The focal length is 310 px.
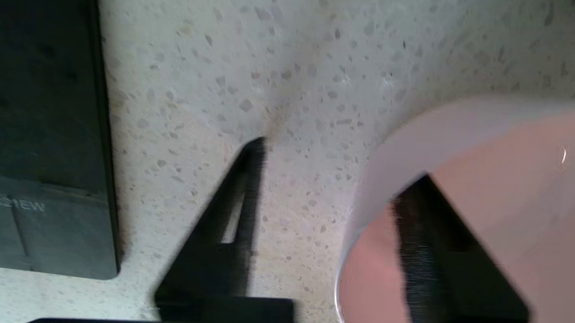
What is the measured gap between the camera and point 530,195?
0.14m

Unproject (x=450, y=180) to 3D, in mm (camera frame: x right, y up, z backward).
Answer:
(73, -9, -139)

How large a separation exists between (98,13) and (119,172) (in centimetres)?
6.2

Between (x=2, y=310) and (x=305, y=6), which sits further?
(x=2, y=310)

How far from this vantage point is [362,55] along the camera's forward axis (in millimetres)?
112

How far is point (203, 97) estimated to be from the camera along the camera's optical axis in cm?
12.0

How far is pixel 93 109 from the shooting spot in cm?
12.0

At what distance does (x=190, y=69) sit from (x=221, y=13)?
2.2 centimetres

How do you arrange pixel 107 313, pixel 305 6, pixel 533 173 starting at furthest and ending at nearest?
pixel 107 313 > pixel 533 173 > pixel 305 6

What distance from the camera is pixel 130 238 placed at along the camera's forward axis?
0.15 m

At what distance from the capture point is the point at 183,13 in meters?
0.11

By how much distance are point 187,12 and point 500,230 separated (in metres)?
0.17

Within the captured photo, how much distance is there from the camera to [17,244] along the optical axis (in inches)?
5.90

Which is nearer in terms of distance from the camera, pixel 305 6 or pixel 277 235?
pixel 305 6

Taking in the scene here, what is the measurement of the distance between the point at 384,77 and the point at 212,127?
69 mm

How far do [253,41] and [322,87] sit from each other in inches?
1.18

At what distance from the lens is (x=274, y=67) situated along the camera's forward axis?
11.5 cm

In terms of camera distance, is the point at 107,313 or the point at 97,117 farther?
the point at 107,313

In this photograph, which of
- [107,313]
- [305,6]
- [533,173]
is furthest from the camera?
[107,313]

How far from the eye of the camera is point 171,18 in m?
0.11

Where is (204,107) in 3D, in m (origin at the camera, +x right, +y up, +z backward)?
(-0.032, 0.021, -0.122)

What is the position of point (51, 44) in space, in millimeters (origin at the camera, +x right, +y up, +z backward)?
(-81, 40, -109)

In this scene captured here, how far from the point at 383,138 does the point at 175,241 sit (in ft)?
0.36
